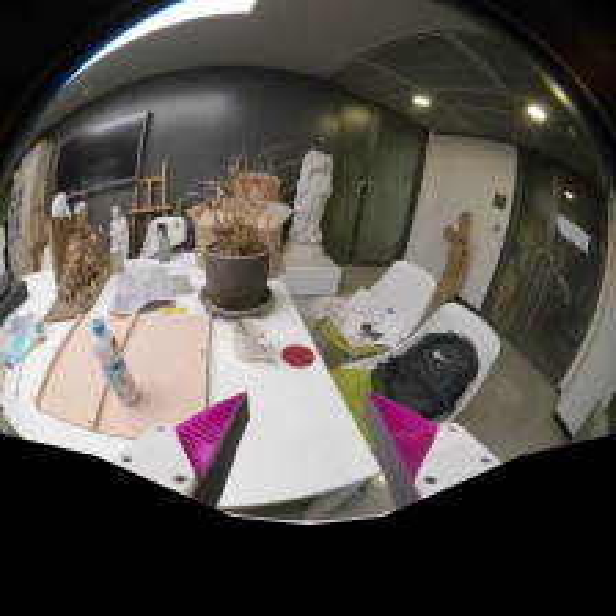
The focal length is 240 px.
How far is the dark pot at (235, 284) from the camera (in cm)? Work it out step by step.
True size: about 19.7 cm
Edges: (207, 276), (268, 276)
Apparent size = 268 - 207 = 61 px
Depth = focal length * true size / apparent size = 240 * 19.7 / 61 = 77.5 cm
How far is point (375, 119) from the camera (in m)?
2.601
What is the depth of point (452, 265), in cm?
294.8
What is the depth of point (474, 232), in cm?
275.4
